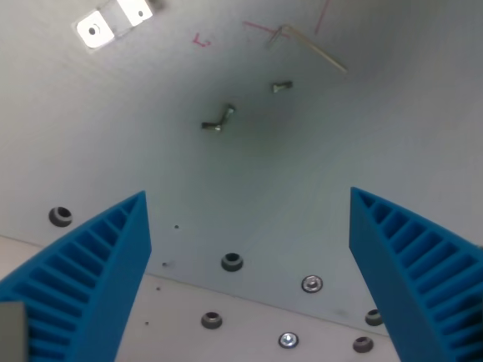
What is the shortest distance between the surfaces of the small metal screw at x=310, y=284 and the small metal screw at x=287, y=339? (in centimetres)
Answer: Around 4.2 cm
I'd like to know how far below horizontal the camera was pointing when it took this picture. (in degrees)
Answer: Around 67°
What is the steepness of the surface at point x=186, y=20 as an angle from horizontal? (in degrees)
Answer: Around 0°
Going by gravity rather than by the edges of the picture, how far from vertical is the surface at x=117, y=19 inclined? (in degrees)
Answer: Around 68°
